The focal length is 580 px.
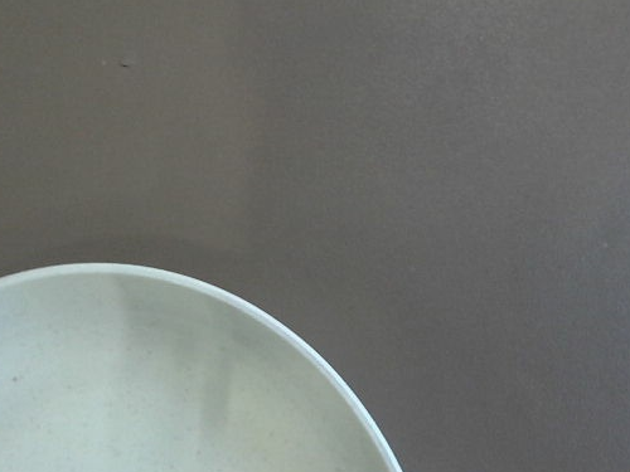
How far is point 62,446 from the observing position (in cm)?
19.0

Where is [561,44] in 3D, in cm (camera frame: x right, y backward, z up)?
(8.4, -19.9, 6.6)

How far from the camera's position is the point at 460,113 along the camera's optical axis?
7.85 inches

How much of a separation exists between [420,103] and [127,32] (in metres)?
0.112

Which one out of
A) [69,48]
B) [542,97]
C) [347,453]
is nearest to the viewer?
[347,453]

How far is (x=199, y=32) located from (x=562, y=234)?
5.74 inches

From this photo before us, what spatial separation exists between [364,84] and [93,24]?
10.6 cm

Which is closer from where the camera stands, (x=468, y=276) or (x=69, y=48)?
(x=468, y=276)

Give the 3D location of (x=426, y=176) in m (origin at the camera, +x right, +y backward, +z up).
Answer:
(0.038, -0.197, 0.020)

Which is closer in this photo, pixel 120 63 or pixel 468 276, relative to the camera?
pixel 468 276

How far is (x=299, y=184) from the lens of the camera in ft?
0.660

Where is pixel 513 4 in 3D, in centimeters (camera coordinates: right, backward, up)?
(6.9, -20.3, 8.1)

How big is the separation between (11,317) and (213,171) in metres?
0.080

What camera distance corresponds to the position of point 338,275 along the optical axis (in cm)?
19.5

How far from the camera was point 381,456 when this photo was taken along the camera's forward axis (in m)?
0.170

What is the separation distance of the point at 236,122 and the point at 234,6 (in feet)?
0.147

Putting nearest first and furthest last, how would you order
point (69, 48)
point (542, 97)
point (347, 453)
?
point (347, 453)
point (542, 97)
point (69, 48)

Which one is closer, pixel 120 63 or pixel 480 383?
pixel 480 383

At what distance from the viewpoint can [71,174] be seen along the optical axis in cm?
21.0

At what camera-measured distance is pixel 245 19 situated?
0.212 metres

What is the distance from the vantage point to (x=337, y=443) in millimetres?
177

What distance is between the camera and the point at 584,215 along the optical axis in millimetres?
190

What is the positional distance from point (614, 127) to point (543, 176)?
2.9 cm
